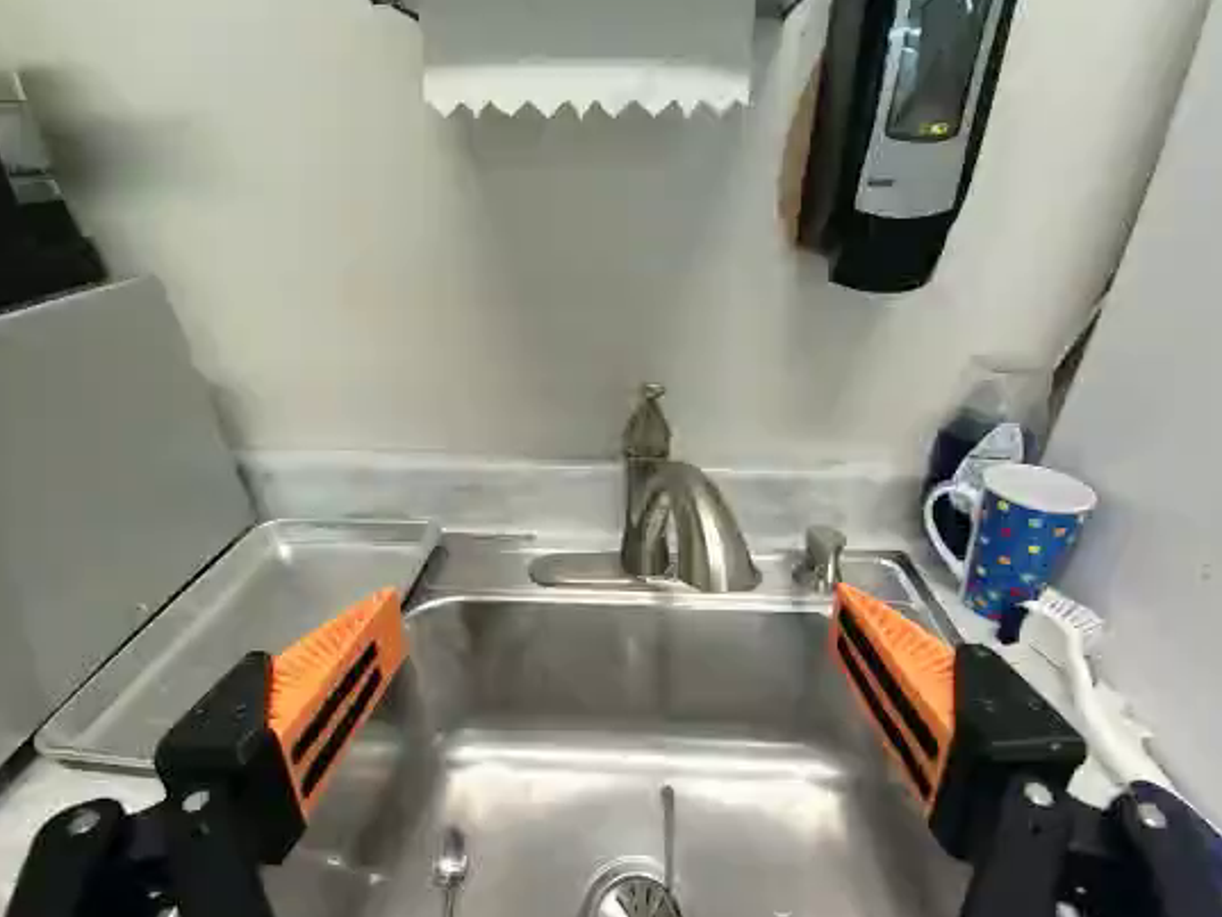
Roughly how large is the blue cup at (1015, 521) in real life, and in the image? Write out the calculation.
True size ≈ 11.8 cm
Opposite edges: (987, 470), (1048, 582)
Size in the image = √((1048 − 987)² + (582 − 470)²) = 128 px
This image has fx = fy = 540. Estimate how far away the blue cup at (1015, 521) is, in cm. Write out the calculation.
Depth = focal length × true size ÷ size in the image = 540 × 11.8 ÷ 128 = 49.8 cm
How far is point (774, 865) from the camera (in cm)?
55.0
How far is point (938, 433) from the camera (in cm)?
58.6
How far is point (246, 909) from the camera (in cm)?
8.6
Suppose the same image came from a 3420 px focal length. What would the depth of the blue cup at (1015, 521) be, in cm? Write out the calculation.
Depth = focal length × true size ÷ size in the image = 3420 × 11.8 ÷ 128 = 315.3 cm
